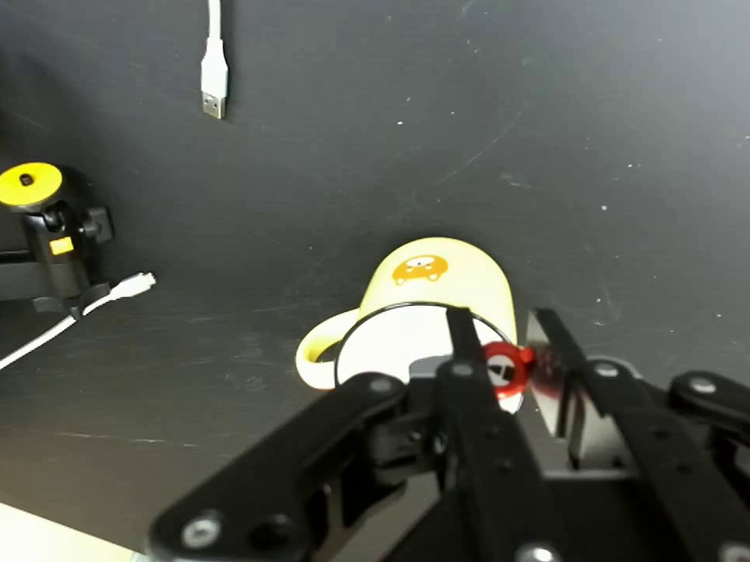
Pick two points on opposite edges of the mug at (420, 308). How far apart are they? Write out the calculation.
Actual size ≈ 12.6 cm
Edge pixels: (295, 359), (504, 275)
Size in pixels = sqrt((504 - 295)^2 + (359 - 275)^2) = 225 px
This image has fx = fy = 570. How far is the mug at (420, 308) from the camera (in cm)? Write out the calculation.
Depth = focal length * actual size / size in pixels = 570 * 12.6 / 225 = 31.9 cm
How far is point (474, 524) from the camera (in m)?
0.079
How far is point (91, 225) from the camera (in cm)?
34.9
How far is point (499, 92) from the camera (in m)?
0.293
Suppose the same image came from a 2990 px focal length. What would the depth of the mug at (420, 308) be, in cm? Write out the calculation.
Depth = focal length * actual size / size in pixels = 2990 * 12.6 / 225 = 167.4 cm
